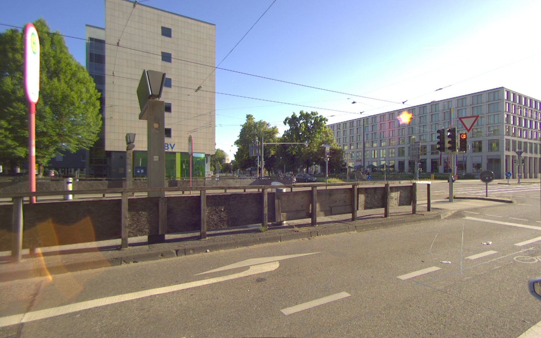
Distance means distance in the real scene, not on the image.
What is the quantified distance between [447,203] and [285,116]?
5976cm

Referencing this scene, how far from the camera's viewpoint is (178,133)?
3863 cm

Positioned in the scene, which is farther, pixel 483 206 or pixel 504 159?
pixel 504 159

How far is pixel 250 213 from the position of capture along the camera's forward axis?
627 centimetres

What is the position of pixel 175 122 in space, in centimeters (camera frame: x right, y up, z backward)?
(-1350, 651, -3843)

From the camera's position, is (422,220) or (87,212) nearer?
(87,212)

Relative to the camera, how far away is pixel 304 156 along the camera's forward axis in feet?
226

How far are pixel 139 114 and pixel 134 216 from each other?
7.82 ft

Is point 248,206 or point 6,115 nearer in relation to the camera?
point 248,206

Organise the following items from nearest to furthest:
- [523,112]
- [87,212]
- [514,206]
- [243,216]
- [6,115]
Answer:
[87,212] < [243,216] < [514,206] < [6,115] < [523,112]

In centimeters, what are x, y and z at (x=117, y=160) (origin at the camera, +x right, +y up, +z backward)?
(-1961, 123, -3517)

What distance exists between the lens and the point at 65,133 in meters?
25.7

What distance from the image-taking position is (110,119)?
34478 millimetres

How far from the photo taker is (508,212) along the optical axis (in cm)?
1027

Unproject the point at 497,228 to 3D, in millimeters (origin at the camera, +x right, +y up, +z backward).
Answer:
(6007, -1483, -7417)

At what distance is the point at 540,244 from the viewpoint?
586 cm

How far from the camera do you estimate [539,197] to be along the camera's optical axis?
614 inches

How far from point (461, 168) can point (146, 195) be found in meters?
86.7

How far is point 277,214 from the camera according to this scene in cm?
659

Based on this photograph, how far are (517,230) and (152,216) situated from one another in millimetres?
9009

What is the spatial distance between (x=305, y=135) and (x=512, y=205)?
57560 mm

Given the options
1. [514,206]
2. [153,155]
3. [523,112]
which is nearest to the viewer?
[153,155]

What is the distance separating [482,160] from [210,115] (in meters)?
74.5
